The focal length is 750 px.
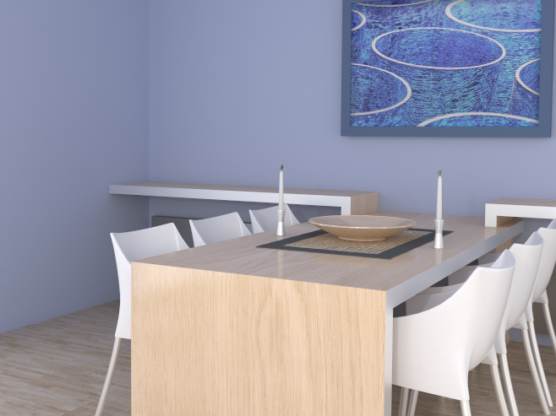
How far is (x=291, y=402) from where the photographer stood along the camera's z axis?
2539 mm

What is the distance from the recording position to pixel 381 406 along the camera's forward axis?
2.39m

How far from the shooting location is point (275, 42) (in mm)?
5056

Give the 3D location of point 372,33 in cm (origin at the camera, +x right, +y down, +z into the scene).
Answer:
(59, -109, 467)

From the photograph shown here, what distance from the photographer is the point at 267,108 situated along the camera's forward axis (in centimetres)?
513

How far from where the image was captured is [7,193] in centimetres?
442

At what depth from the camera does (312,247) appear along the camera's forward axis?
3211mm

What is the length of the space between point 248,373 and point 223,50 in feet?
10.3

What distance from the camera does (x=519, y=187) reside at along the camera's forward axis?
14.5ft

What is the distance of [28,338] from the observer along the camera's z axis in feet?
14.2

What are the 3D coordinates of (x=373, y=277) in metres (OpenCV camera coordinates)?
(0.32, 0.23, 2.57)

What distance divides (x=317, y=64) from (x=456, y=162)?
112 cm

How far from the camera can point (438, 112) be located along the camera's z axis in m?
4.52

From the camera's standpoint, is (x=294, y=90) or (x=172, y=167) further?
(x=172, y=167)

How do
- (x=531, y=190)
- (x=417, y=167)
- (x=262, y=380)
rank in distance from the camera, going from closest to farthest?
1. (x=262, y=380)
2. (x=531, y=190)
3. (x=417, y=167)

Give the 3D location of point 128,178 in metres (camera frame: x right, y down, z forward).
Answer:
(-1.10, -0.22, 5.43)

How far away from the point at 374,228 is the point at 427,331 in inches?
33.9

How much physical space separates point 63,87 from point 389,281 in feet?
10.0

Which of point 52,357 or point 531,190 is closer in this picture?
point 52,357

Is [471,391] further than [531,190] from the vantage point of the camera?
No

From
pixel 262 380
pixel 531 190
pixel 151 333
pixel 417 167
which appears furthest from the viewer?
pixel 417 167

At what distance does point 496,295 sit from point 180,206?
11.1ft

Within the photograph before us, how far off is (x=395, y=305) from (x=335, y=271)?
1.01 feet
